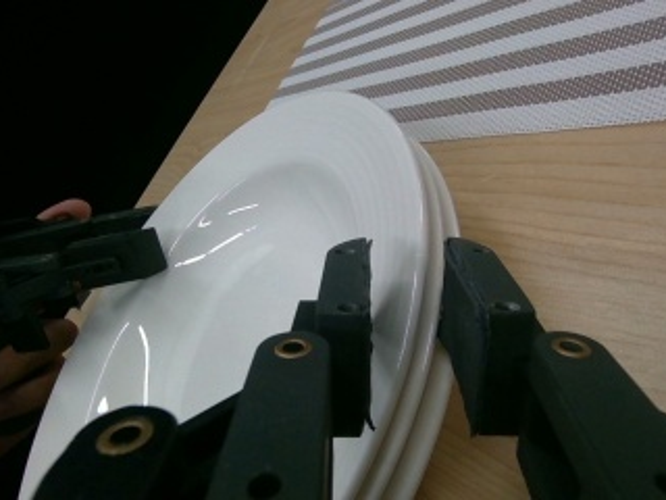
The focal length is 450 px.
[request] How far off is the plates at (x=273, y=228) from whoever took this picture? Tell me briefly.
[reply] Maybe 21.3 cm.
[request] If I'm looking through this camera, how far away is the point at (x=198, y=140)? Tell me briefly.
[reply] 49.1 cm.
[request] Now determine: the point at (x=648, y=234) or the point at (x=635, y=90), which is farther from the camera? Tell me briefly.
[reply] Farther: the point at (x=635, y=90)
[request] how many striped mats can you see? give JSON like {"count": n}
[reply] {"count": 1}
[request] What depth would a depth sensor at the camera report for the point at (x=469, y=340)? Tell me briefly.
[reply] Around 7.9 cm.
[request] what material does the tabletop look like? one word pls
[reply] wood
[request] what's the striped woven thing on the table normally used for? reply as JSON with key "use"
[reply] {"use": "placed under dishes to protect the table while eating"}
